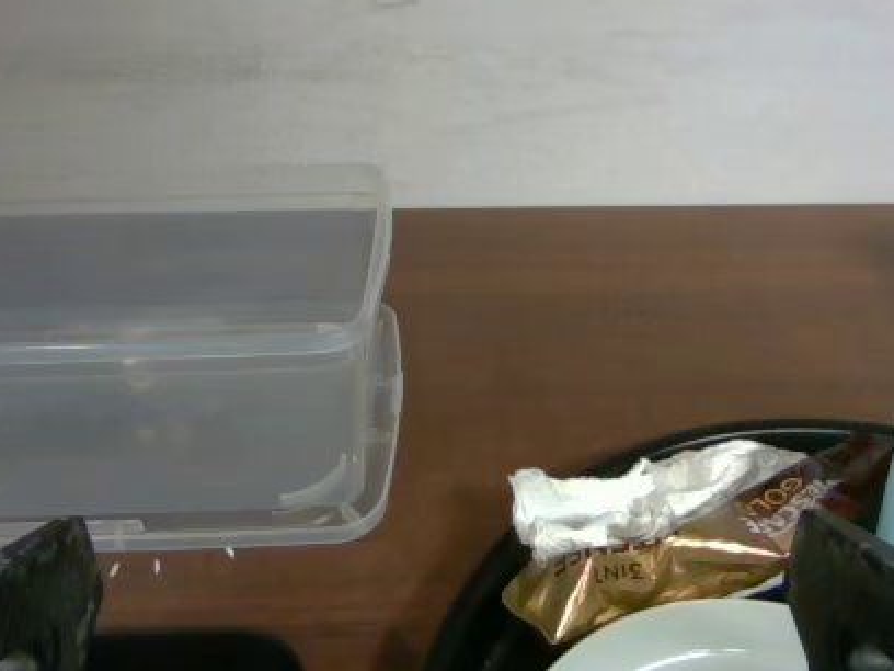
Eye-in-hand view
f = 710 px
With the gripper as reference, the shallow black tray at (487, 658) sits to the right.
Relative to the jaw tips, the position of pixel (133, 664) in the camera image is lower.
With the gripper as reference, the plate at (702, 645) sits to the right.
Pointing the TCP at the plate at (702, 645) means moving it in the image down.
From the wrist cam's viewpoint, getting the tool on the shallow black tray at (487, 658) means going down.
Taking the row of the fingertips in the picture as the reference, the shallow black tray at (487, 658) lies below it.
